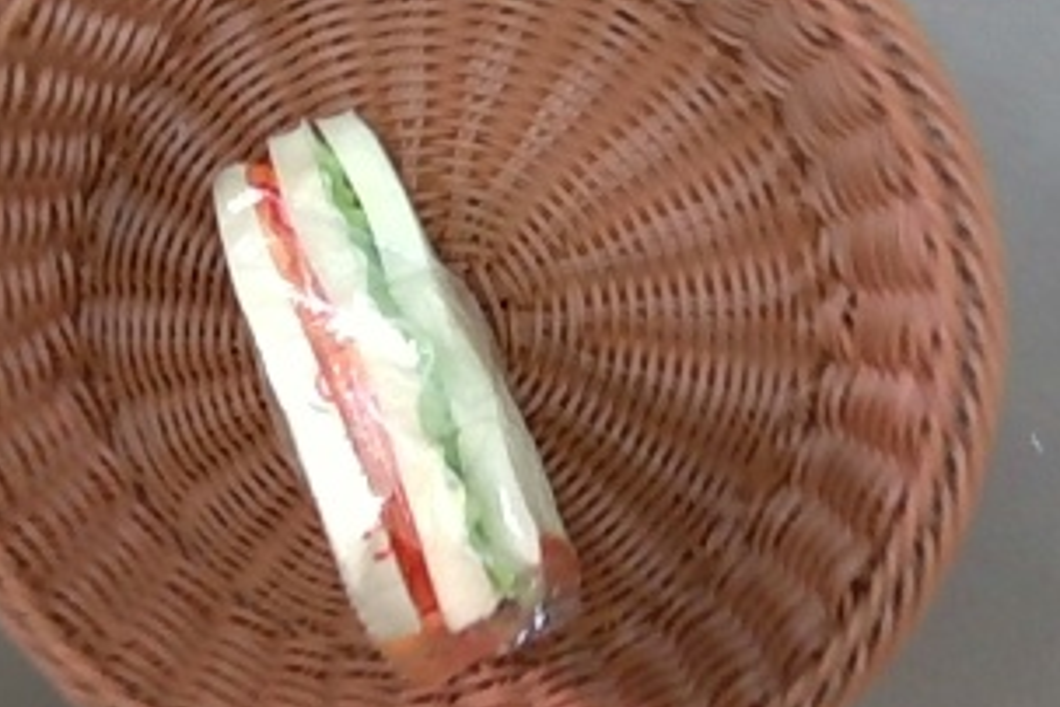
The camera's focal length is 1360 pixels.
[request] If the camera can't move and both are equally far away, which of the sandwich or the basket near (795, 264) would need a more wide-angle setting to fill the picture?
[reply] the basket
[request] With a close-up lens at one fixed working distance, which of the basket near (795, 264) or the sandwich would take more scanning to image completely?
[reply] the basket
